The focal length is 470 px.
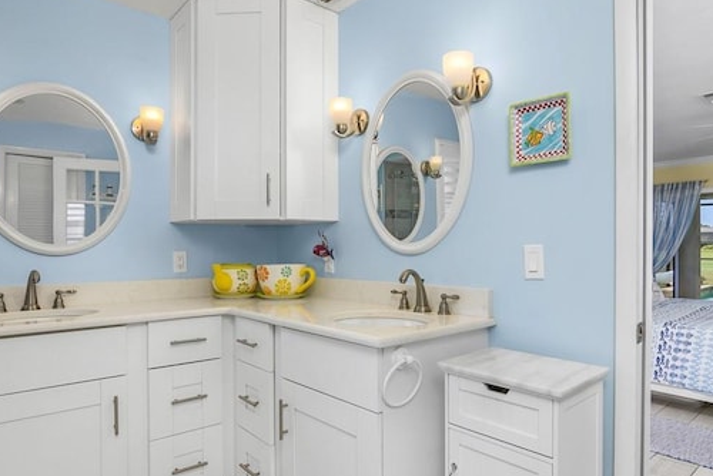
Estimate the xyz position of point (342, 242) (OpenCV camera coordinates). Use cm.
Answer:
(-7, 3, 253)

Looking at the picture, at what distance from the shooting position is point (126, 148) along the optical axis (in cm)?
248

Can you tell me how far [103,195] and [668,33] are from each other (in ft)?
10.6

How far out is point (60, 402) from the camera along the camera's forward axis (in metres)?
1.78

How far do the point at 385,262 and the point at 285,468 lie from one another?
0.98 metres

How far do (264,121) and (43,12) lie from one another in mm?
1119

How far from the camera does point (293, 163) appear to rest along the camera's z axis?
7.85 ft

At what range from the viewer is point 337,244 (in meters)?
2.57

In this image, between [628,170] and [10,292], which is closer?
[628,170]

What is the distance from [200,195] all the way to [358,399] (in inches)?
56.4

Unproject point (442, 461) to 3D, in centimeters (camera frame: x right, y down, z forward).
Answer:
(30, 77, 158)

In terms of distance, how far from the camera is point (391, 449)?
144cm

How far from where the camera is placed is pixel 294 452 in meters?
1.76

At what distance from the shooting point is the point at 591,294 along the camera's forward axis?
1.48m

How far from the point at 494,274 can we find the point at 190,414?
4.66ft

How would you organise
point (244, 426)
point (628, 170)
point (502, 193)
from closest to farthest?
point (628, 170)
point (502, 193)
point (244, 426)

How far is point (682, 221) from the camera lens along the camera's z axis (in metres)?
5.85

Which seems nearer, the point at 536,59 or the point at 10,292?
the point at 536,59

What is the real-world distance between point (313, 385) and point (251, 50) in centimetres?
167

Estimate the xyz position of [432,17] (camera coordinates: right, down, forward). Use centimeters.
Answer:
(33, -95, 202)

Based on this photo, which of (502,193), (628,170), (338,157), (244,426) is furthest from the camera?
(338,157)

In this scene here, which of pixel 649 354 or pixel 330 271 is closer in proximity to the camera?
pixel 649 354

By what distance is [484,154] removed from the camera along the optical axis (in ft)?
5.94
